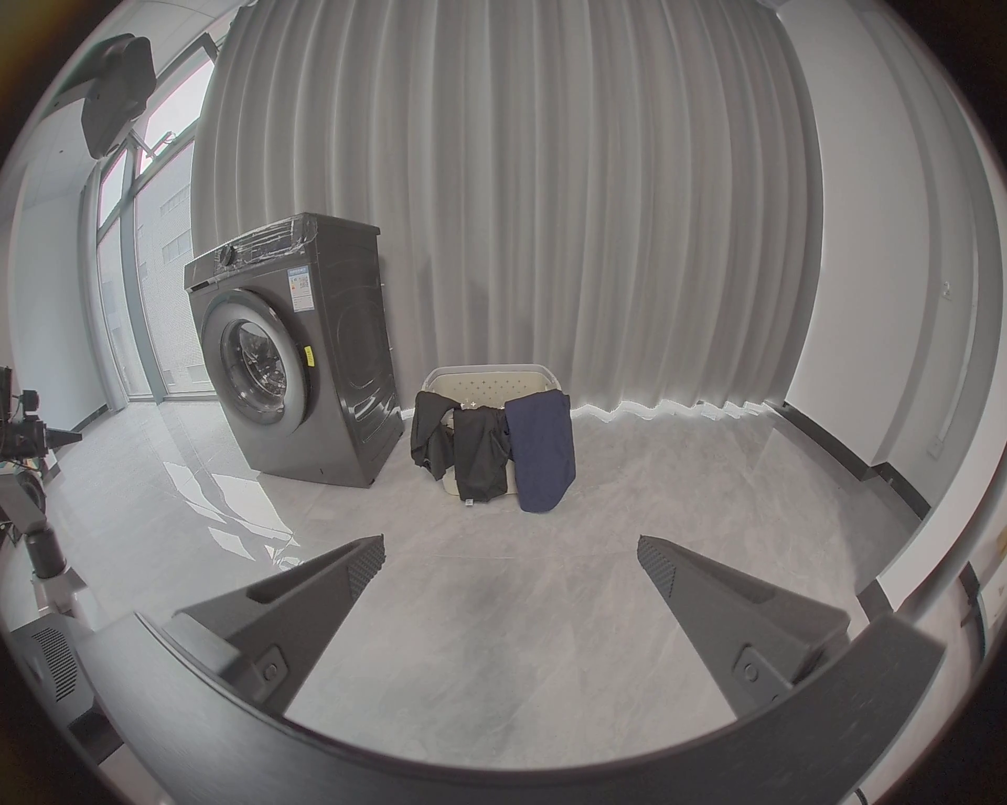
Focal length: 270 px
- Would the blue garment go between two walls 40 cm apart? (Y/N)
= Y
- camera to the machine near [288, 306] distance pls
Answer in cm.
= 56.8
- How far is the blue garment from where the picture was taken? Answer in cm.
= 68.8
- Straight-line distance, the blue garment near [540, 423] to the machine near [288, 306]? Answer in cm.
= 72.0
